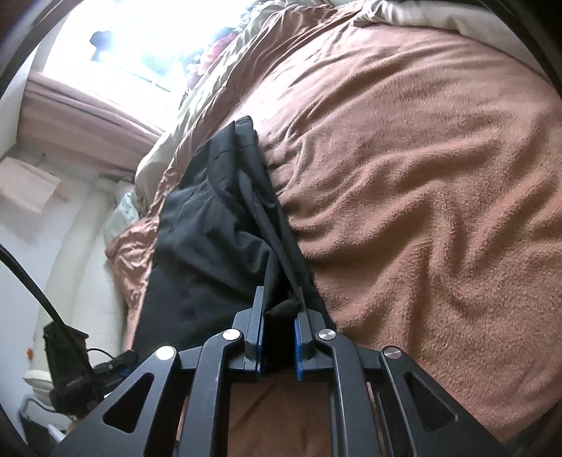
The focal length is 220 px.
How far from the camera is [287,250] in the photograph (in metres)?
0.143

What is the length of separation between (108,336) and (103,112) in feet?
5.445

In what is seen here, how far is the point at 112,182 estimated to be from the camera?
5.341ft

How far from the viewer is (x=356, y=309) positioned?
0.112 metres

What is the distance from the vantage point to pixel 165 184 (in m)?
0.955

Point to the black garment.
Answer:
(210,228)

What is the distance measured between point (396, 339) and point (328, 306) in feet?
0.155

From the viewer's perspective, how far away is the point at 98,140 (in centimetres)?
129.9

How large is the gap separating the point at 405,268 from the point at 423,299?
18mm

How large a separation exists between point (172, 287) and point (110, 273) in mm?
1489

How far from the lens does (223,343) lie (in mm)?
75

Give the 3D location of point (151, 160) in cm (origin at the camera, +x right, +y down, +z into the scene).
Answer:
(-70.3, -43.9, 107.0)

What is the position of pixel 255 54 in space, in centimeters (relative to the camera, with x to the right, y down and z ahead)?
(-6.8, -63.1, 57.0)

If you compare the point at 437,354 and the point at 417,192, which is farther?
the point at 417,192

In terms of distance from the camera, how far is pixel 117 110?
48.11 inches

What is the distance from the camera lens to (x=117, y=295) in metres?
1.195

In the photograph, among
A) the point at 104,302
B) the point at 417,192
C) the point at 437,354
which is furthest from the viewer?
the point at 104,302

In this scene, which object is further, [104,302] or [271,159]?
[104,302]
